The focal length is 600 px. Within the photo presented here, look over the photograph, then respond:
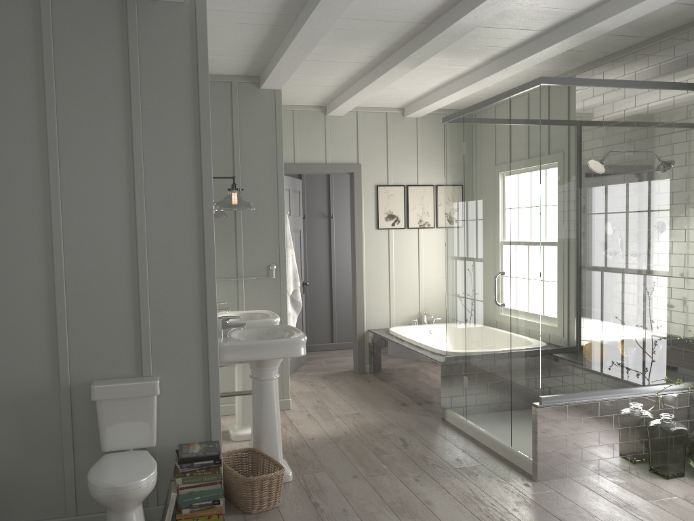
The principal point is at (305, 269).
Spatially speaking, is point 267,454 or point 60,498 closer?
point 60,498

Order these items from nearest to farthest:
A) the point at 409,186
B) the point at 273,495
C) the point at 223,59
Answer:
the point at 273,495
the point at 223,59
the point at 409,186

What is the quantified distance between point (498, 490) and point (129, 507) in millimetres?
2050

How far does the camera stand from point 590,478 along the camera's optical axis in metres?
3.57

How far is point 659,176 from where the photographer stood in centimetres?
367

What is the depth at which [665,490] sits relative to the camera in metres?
3.38

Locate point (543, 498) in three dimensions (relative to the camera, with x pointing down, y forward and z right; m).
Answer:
(1.27, 3.32, 1.32)

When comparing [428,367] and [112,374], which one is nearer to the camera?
[112,374]

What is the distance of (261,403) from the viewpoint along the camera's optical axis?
3607mm

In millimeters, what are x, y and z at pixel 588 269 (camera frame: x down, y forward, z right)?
(-1, 3586, 1697)

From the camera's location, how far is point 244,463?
11.8 ft

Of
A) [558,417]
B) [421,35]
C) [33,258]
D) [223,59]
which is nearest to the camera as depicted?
[33,258]

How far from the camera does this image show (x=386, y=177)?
6.30m

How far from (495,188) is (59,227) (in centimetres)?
267

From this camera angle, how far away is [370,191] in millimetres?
6262

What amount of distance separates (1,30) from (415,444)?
3510 millimetres

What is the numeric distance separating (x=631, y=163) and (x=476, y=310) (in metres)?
1.36

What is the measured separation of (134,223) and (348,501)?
1.91 metres

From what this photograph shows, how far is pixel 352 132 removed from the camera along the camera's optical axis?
6180 millimetres

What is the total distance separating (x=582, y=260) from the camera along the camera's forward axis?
3.57 metres

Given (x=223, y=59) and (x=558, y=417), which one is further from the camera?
(x=223, y=59)

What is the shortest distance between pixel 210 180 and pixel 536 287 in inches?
78.7

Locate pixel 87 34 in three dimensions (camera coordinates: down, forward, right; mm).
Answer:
(-1153, 2943, -1066)
